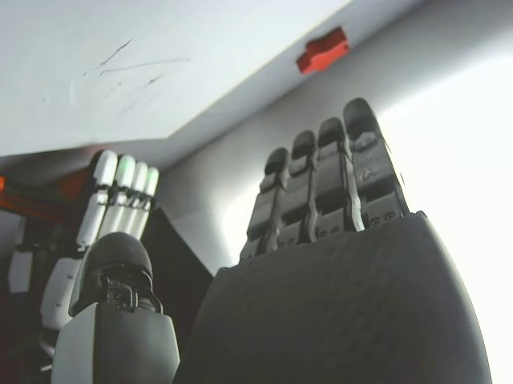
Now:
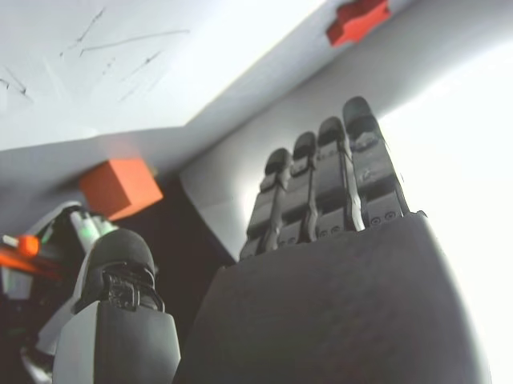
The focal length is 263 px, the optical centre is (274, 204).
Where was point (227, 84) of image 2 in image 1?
[211, 102]
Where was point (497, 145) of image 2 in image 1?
[434, 158]
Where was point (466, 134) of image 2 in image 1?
[410, 149]
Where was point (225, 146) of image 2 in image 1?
[200, 157]
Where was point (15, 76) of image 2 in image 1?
[41, 90]
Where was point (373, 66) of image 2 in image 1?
[335, 91]
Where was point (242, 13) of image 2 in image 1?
[233, 47]
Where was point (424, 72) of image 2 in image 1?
[376, 98]
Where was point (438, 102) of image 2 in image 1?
[387, 123]
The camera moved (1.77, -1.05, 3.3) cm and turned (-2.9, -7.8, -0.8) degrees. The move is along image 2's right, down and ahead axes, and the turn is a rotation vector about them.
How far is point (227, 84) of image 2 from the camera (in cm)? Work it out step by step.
Same point in image 1: (211, 102)
Lens distortion: small
Without the rotation = (211, 102) rotated by (2.9, 7.8, 0.8) degrees = (248, 88)
Disparity in x = 248 - 227 = 21 px
Pixels from centre = 248 - 274 = -26 px
Depth = (focal length * move right - pixels from centre * move ahead) / disparity = (263 * 1.77 - (-26) * 3.3) / 21 = (465.51 - (-85.8)) / 21 = 551.31 / 21 = 26.3 cm
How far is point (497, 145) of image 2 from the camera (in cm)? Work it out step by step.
Same point in image 1: (434, 158)
Lens distortion: small
Without the rotation = (434, 158) rotated by (2.9, 7.8, 0.8) degrees = (491, 141)
Disparity in x = 491 - 497 = -6 px, too small to triangulate
Estimated depth ≈ 28.8 cm
